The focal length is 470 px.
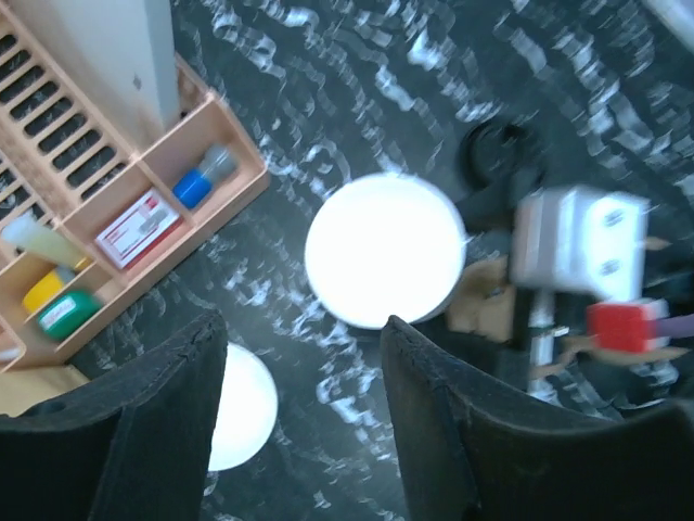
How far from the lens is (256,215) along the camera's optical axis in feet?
1.502

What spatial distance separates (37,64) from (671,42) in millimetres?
669

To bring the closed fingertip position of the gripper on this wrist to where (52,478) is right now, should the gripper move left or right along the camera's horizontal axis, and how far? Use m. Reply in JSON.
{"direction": "left", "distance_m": 0.018}

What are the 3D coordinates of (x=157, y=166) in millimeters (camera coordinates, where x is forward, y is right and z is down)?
(391, -163, -81)

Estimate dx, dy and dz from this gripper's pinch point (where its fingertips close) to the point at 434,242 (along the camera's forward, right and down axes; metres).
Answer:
(0.108, 0.061, -0.029)

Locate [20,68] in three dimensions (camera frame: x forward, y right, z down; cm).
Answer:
(45.2, -33.5, -19.7)

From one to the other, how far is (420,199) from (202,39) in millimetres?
352

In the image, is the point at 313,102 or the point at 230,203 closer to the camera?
the point at 230,203

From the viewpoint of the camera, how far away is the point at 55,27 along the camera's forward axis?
384 millimetres

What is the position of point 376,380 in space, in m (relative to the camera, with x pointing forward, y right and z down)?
(0.444, 0.027, 0.113)

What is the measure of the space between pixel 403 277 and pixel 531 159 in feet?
0.938

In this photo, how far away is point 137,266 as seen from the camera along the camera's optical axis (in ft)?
1.349

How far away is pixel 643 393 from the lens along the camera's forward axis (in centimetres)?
46.4

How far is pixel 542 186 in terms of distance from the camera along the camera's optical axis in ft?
1.588

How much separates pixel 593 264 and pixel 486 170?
0.948 ft

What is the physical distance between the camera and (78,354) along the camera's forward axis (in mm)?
421

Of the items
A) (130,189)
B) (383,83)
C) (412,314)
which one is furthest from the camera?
(383,83)

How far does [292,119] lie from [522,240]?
325mm

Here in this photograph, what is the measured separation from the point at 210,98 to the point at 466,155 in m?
0.252

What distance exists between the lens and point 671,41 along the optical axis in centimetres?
52.6

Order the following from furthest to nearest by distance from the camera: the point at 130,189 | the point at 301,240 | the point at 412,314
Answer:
the point at 301,240, the point at 130,189, the point at 412,314

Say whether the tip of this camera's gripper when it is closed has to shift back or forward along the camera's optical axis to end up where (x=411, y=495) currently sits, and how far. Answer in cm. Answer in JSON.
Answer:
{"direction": "back", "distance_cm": 4.5}

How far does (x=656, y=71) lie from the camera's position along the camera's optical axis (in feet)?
1.703

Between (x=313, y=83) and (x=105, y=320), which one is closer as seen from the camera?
(x=105, y=320)

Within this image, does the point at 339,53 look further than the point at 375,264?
Yes

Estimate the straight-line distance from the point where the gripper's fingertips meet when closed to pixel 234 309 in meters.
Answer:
0.309

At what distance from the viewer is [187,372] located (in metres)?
0.096
